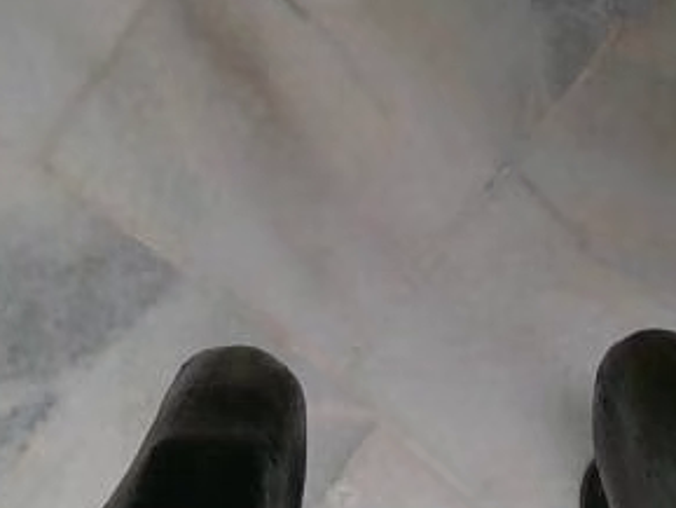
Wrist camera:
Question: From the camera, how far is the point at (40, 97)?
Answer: Around 28.6 in

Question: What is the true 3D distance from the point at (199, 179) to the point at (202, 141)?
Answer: Around 1.1 in

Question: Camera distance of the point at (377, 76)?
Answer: Around 26.6 in

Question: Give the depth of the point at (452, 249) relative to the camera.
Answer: Around 25.9 in

